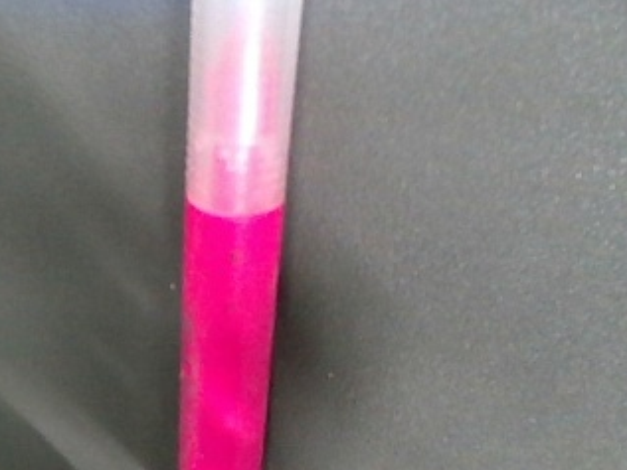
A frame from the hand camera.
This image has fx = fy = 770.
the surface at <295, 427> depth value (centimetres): 14
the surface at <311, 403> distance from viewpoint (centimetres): 14
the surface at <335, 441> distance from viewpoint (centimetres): 14
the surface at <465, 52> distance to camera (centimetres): 11
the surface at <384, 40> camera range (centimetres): 11
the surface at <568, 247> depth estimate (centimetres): 12
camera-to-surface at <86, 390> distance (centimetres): 14
